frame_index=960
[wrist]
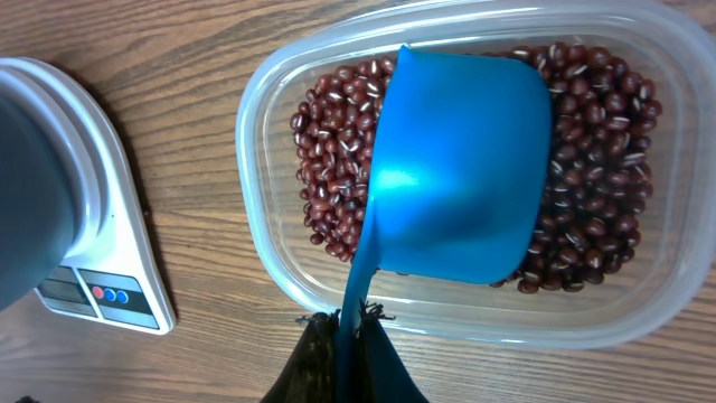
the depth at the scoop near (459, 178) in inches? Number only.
4.6
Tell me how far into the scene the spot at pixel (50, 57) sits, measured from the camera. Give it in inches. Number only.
10.3
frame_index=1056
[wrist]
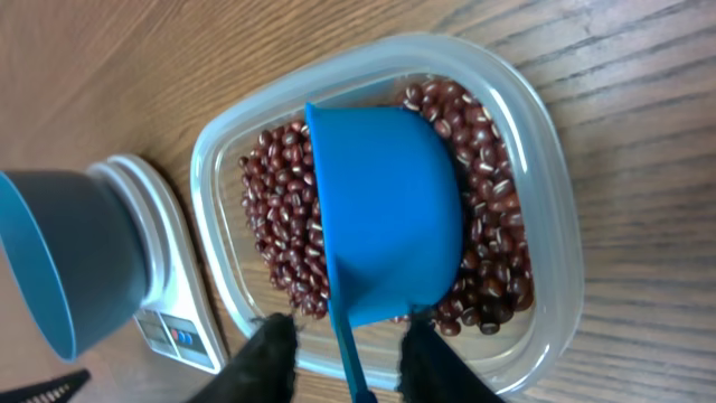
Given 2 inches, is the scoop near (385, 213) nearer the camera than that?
no
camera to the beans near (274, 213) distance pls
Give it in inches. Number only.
7.0
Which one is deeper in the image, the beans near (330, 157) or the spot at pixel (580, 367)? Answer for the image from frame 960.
spot at pixel (580, 367)
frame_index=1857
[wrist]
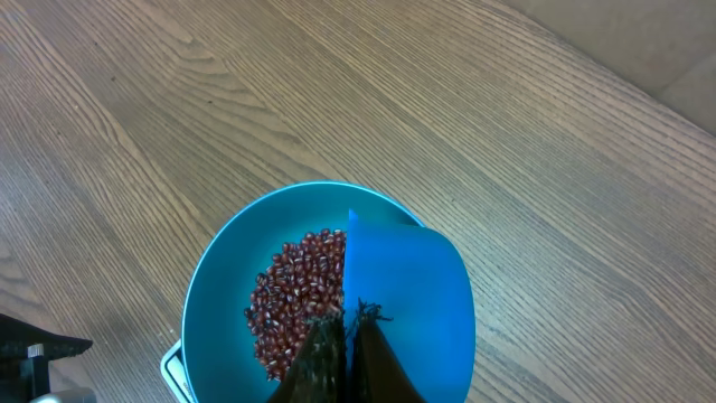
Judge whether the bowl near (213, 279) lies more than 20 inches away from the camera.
no
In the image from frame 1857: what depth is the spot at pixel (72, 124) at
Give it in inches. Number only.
15.4
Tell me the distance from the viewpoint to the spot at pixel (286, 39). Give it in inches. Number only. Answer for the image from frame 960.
7.9
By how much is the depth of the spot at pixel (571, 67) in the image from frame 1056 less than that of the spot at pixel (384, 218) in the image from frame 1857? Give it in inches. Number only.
4.2
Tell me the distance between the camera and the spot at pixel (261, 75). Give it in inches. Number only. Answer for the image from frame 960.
5.2
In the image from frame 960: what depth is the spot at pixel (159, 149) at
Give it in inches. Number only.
10.1
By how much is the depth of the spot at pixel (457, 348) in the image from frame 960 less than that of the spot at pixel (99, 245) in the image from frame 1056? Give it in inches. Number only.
1.6
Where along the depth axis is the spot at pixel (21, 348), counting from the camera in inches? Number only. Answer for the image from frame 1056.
34.8
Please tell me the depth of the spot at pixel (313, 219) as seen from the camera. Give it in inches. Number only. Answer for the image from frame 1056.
6.5
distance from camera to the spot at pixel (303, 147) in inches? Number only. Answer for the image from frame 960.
6.4
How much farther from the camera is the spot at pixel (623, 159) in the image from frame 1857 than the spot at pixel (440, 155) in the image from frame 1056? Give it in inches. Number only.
7.8
